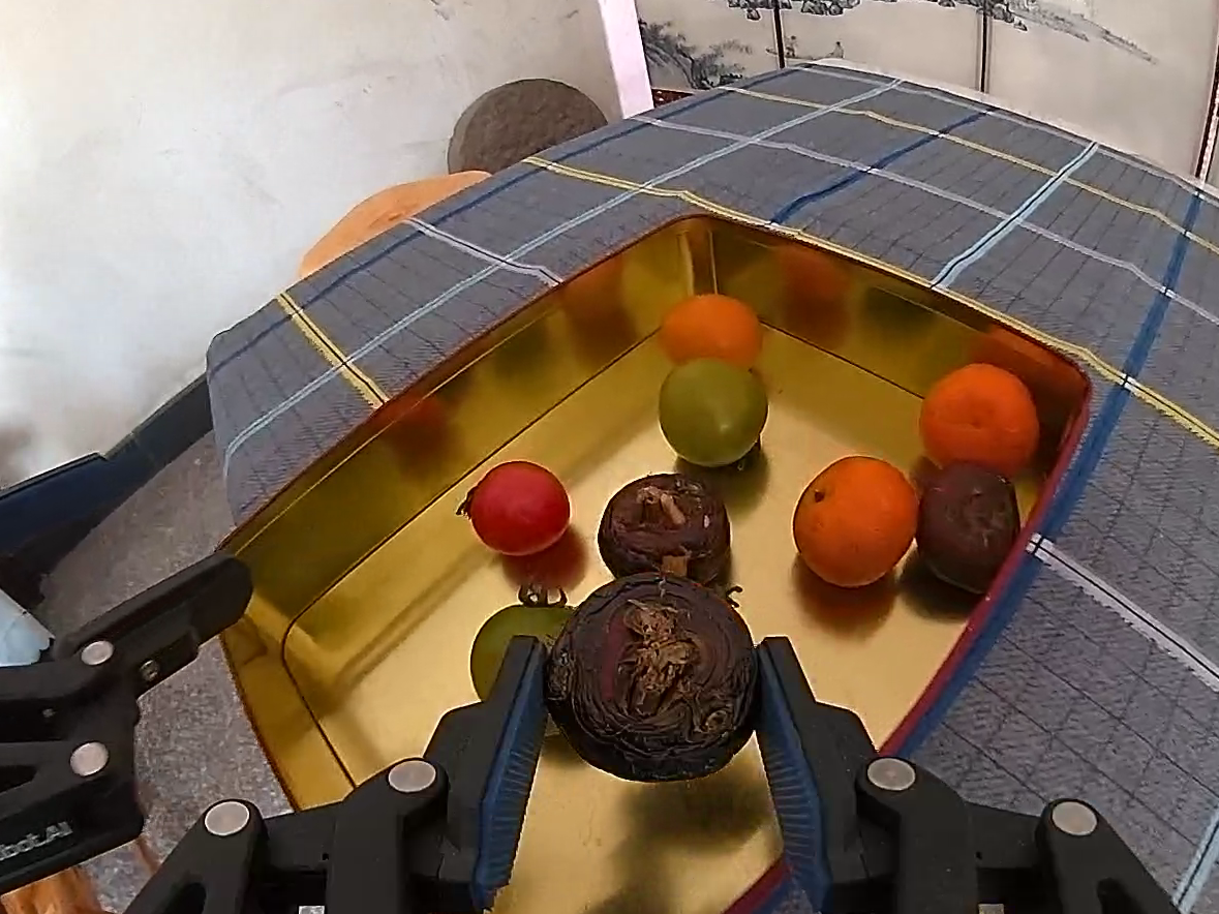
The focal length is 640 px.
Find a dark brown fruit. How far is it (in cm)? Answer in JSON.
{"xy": [653, 692], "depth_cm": 10.2}
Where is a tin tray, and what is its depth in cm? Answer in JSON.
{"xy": [378, 589], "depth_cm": 21.0}
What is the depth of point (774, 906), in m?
0.129
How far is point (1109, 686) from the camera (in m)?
0.144
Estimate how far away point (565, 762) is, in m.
0.164
